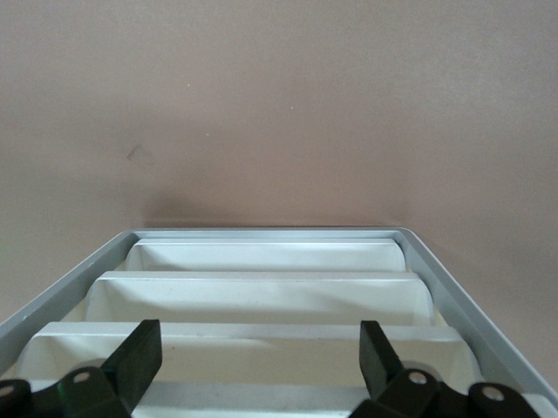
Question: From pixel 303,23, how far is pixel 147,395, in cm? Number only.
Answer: 27.8

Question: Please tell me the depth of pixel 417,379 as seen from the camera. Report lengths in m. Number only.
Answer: 0.104

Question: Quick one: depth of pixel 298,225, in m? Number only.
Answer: 0.336

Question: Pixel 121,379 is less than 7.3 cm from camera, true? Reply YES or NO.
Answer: NO.

